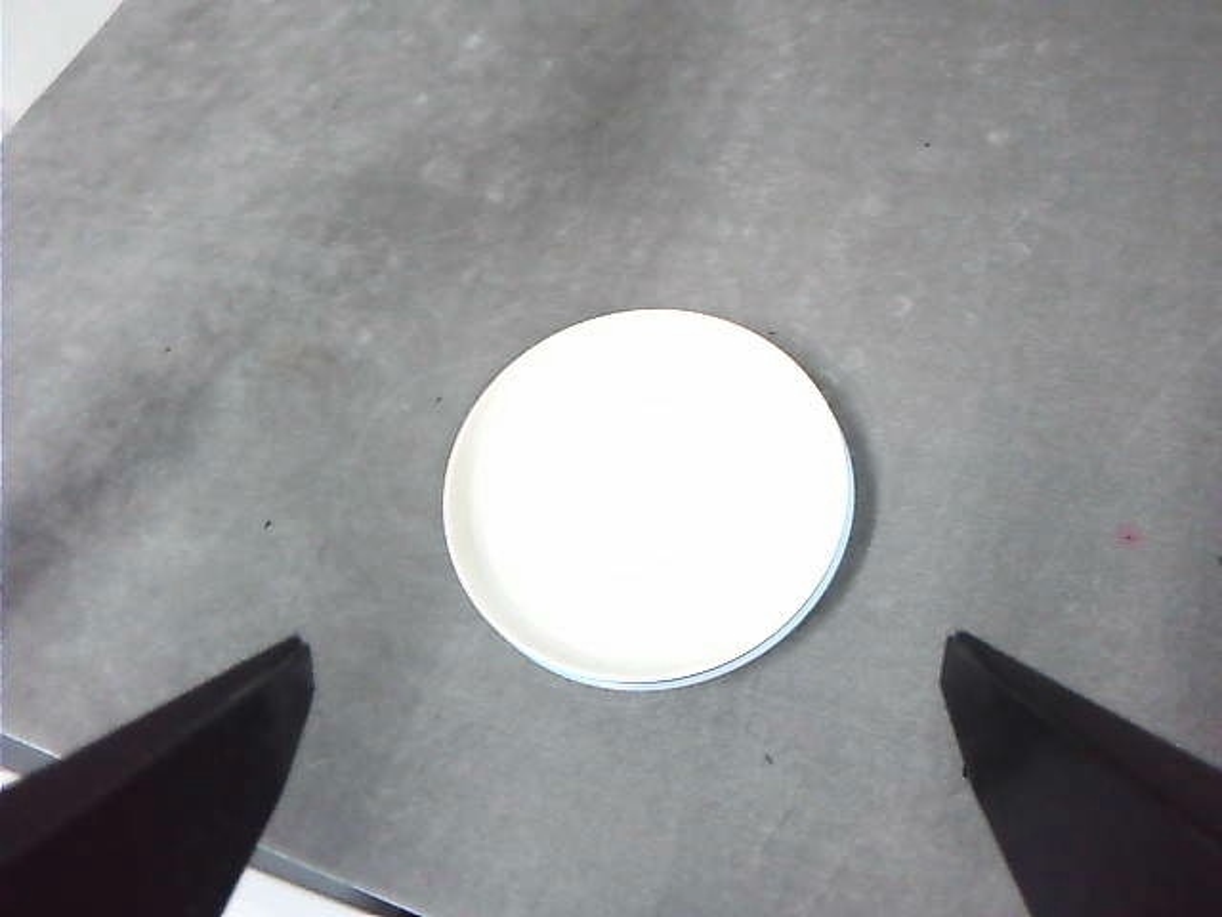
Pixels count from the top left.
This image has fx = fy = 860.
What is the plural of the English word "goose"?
Geese

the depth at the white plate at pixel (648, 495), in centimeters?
45.4 cm.

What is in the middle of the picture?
A round white plate or shallow dish

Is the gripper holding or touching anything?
No, its fingers are open and don't appear to be touching anything.

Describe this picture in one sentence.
A round white dish lies on a worn grey surface, with two dark gripper fingers reaching in from the lower corners.

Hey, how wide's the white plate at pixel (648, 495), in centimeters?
Just about 21.1 cm.

